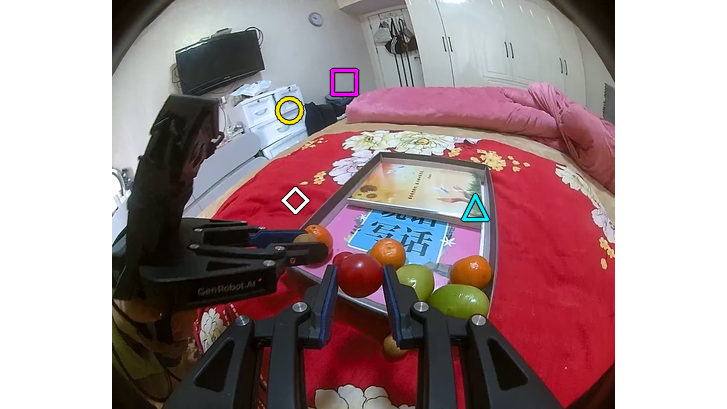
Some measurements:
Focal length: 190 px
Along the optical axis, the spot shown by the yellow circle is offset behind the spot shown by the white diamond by 37.1 inches.
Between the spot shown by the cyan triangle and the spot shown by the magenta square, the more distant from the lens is the spot shown by the magenta square.
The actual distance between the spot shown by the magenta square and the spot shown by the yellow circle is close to 55.3 inches.
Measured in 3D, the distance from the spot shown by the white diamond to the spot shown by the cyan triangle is 12.3 inches.
